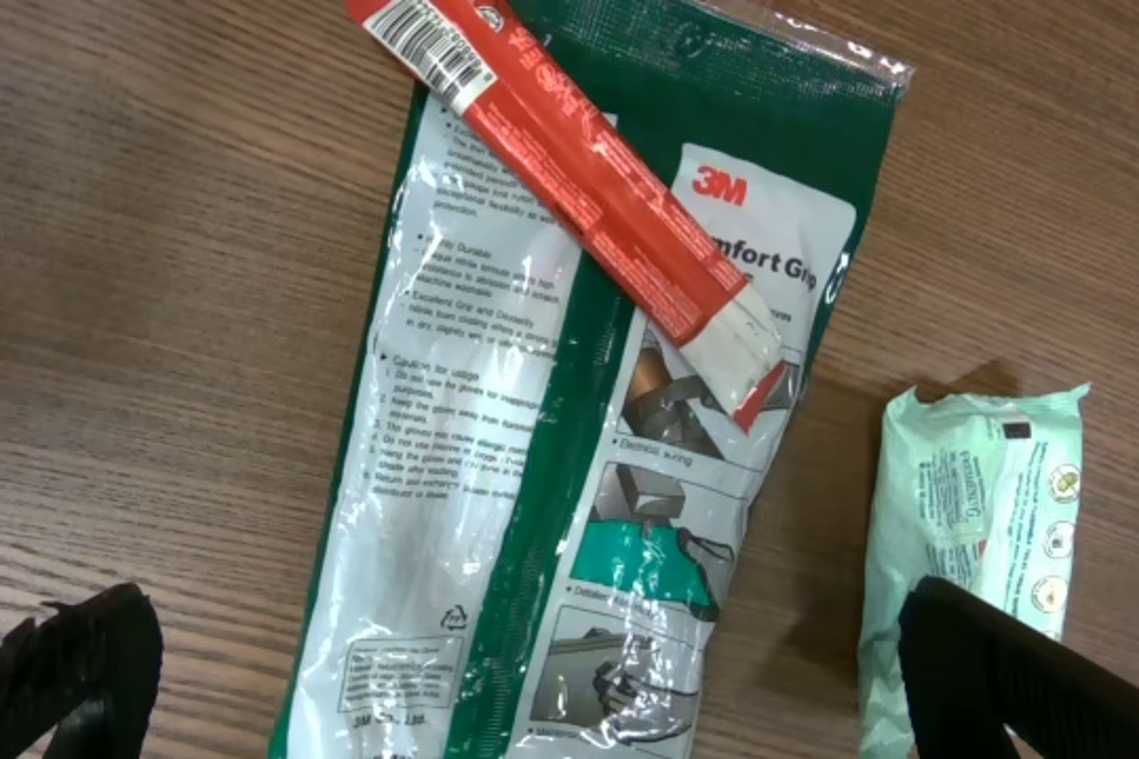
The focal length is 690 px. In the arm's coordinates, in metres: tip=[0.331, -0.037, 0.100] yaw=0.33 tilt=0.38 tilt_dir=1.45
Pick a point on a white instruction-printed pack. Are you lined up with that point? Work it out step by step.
White instruction-printed pack: pixel (551, 473)
Where the gripper would land: (481, 458)
Error right in the image ≈ 0.021 m
Error up in the image ≈ -0.005 m
Image right, in the arm's axes = (cos(yaw), sin(yaw)) = (cos(0.33), sin(0.33)) = (0.946, 0.324)
Image up, in the arm's axes = (-sin(yaw), cos(yaw)) = (-0.324, 0.946)
Move = error right × image right + error up × image up = 0.021 × (0.946, 0.324) + (-0.005) × (-0.324, 0.946) = (0.021, 0.002) m
New position = tip + move = (0.331, -0.037) + (0.021, 0.002) = (0.352, -0.035) m
Distance to move = √(0.021² + 0.002²) = 0.021 m
Lined up (within 0.02 m)? 0.021 ≥ 0.02, so no
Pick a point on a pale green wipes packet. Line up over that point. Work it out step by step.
Pale green wipes packet: pixel (981, 454)
Where the gripper would land: (481, 458)
Error right in the image ≈ 0.150 m
Error up in the image ≈ 0.000 m
Image right, in the arm's axes = (cos(yaw), sin(yaw)) = (cos(0.33), sin(0.33)) = (0.946, 0.324)
Image up, in the arm's axes = (-sin(yaw), cos(yaw)) = (-0.324, 0.946)
Move = error right × image right + error up × image up = 0.150 × (0.946, 0.324) + 0.000 × (-0.324, 0.946) = (0.142, 0.049) m
New position = tip + move = (0.331, -0.037) + (0.142, 0.049) = (0.473, 0.012) m
Distance to move = √(0.142² + 0.049²) = 0.150 m
Lined up before the move (within 0.02 m)? 0.150 ≥ 0.02, so no
